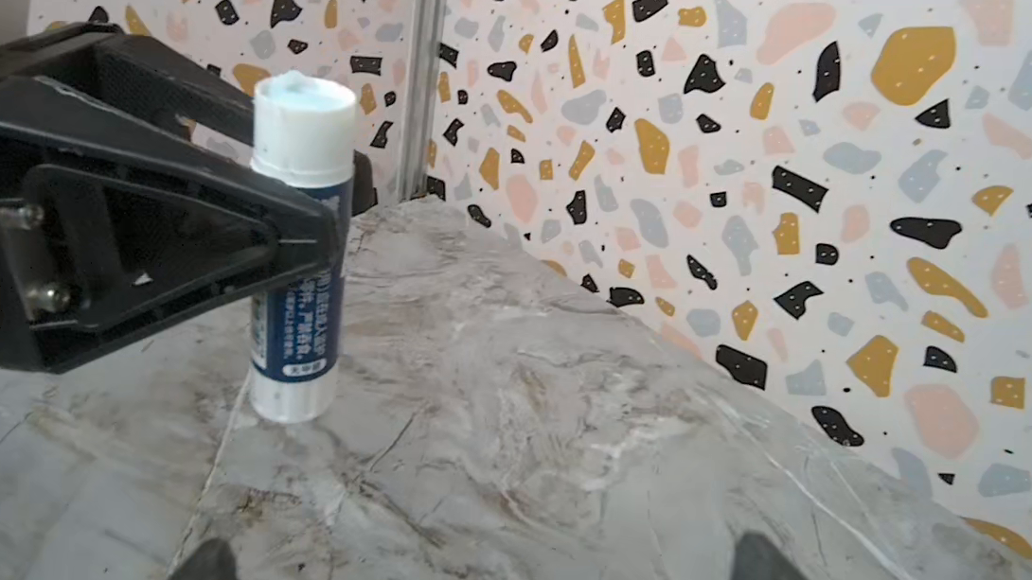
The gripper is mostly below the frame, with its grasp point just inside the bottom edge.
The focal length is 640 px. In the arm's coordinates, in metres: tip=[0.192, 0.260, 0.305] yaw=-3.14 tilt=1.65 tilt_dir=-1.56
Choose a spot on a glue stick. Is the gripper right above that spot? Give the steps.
Glue stick: pixel (306, 121)
Where the gripper would land: below the picture
Offset right in the picture ≈ -0.044 m
Offset up in the picture ≈ 0.074 m
Picture right, in the arm's axes = (cos(yaw), sin(yaw)) = (cos(-3.14), sin(-3.14)) = (-1.000, -0.002)
Picture up, in the arm's axes = (-sin(yaw), cos(yaw)) = (0.002, -1.000)
Move = offset right * picture right + offset up * picture up = -0.044 * (-1.000, -0.002) + 0.074 * (0.002, -1.000) = (0.044, -0.074) m
New position = tip + move = (0.192, 0.260) + (0.044, -0.074) = (0.236, 0.186) m
Length of the move = sqrt(0.044^2 + (-0.074)^2) = 0.086 m
Lined up (within 0.02 m)? 0.086 >= 0.02, so no
